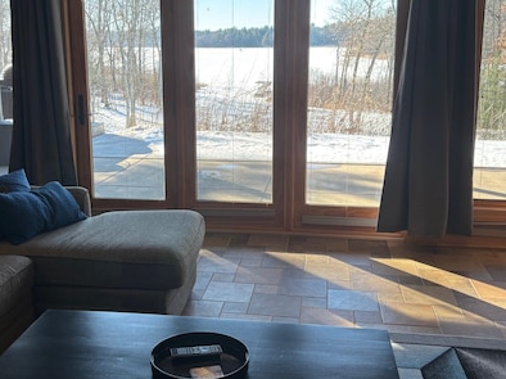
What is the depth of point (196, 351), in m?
1.756
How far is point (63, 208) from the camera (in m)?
3.143
